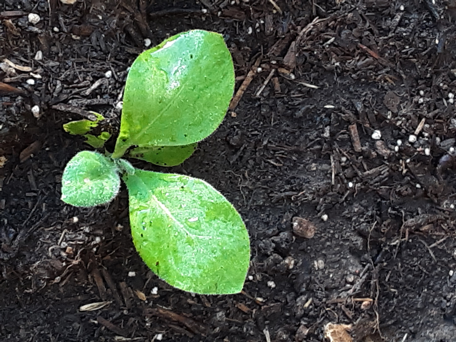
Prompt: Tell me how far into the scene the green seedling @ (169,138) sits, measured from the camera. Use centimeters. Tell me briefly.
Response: Relative to the camera, the green seedling @ (169,138) sits at a depth of 20.0cm.

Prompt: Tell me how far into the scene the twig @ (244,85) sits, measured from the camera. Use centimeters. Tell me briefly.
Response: Relative to the camera, the twig @ (244,85) sits at a depth of 22.7cm.

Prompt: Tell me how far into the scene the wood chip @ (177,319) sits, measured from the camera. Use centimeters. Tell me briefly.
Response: Relative to the camera, the wood chip @ (177,319) sits at a depth of 21.9cm.

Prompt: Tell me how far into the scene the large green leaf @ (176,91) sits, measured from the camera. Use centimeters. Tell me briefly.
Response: Relative to the camera, the large green leaf @ (176,91) sits at a depth of 19.3cm.

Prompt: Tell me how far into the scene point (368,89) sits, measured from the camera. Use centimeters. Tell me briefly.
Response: Relative to the camera, point (368,89) sits at a depth of 23.6cm.

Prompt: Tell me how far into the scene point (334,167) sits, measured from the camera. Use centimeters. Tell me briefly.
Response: Relative to the camera, point (334,167) sits at a depth of 23.1cm.

